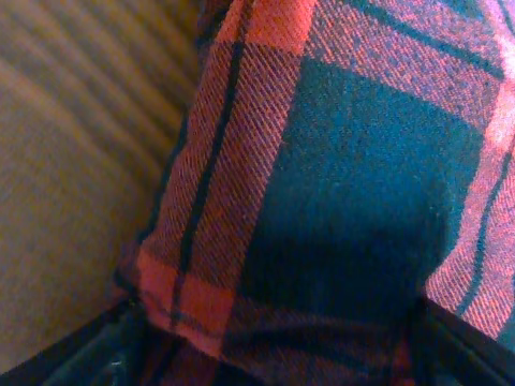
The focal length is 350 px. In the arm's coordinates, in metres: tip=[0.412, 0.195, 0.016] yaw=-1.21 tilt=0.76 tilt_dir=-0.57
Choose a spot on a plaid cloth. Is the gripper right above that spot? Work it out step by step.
Plaid cloth: pixel (352, 193)
Spot straight below the gripper: (264, 317)
Gap right in the picture ~ 0.006 m
Gap up in the picture ~ 0.034 m
Picture right, in the arm's axes = (cos(yaw), sin(yaw)) = (cos(-1.21), sin(-1.21)) = (0.353, -0.936)
Picture up, in the arm's axes = (-sin(yaw), cos(yaw)) = (0.936, 0.353)
Move = gap right * picture right + gap up * picture up = 0.006 * (0.353, -0.936) + 0.034 * (0.936, 0.353) = (0.034, 0.006) m
New position = tip + move = (0.412, 0.195) + (0.034, 0.006) = (0.446, 0.201) m
Distance to move = sqrt(0.034**2 + 0.006**2) = 0.035 m
Lined up (within 0.02 m)? 0.035 >= 0.02, so no
